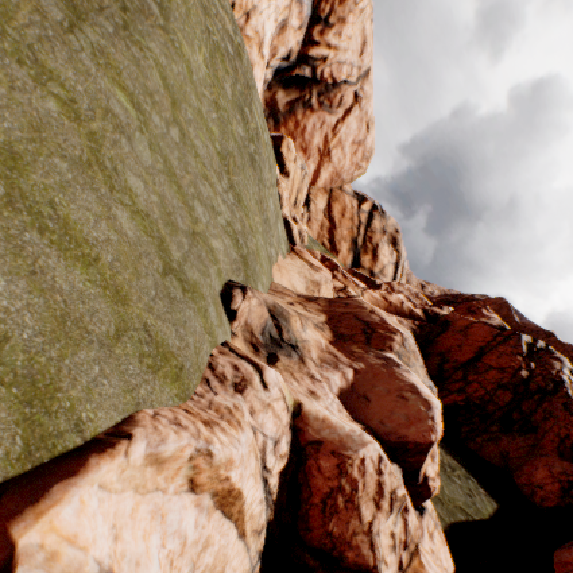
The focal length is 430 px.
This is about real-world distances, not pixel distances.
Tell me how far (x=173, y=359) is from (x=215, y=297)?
4.32 metres

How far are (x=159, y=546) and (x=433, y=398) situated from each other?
40.7 feet

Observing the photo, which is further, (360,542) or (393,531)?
(393,531)

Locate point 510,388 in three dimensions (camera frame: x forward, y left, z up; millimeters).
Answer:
(34882, -17773, -8363)

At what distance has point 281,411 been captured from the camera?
12211mm

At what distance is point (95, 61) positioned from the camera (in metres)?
12.5

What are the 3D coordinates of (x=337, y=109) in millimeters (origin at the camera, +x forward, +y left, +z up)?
(55519, -5905, 20701)

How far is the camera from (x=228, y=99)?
77.1ft

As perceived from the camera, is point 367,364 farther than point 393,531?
Yes

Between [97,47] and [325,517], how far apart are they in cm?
1482

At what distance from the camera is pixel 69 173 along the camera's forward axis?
30.9ft

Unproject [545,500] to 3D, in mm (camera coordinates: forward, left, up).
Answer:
(27865, -16949, -14171)

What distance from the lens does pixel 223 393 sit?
10.9 meters

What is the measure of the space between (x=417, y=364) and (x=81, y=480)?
55.4 ft

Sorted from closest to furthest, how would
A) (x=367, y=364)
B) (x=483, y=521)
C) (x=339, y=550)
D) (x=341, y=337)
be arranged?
(x=339, y=550) → (x=367, y=364) → (x=341, y=337) → (x=483, y=521)

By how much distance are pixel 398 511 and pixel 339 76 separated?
4812 cm

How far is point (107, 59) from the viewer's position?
1306 centimetres

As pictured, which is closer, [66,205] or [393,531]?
[66,205]

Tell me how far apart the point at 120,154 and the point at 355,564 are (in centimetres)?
1313

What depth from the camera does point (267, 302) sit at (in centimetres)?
1725

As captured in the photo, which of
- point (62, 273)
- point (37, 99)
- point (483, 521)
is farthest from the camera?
point (483, 521)

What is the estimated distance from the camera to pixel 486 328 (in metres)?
40.0

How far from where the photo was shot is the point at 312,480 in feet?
39.4
